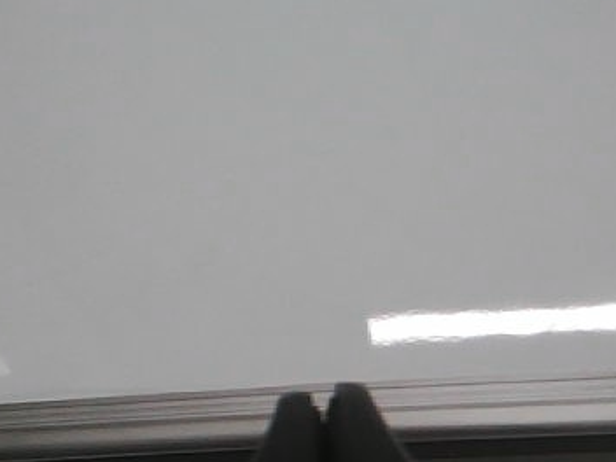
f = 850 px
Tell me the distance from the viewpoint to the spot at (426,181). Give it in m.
About 0.319 m
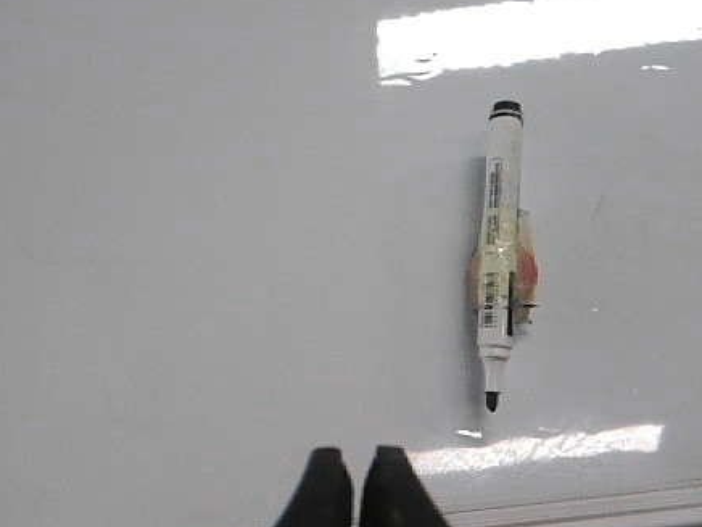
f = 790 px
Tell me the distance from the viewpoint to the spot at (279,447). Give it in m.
About 0.338 m
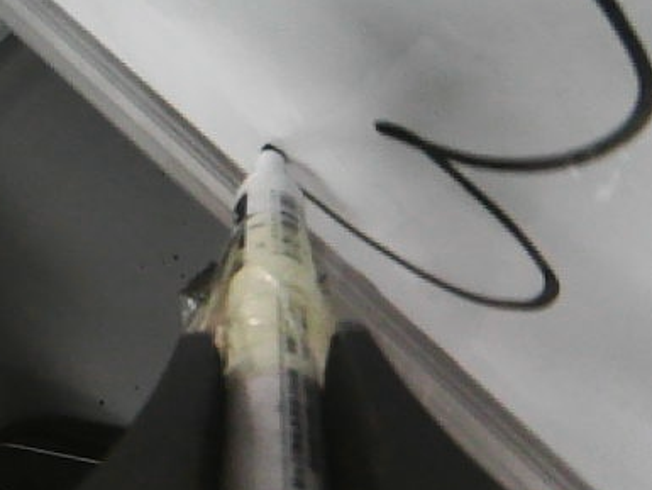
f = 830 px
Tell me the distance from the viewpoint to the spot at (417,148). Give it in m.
About 0.162 m
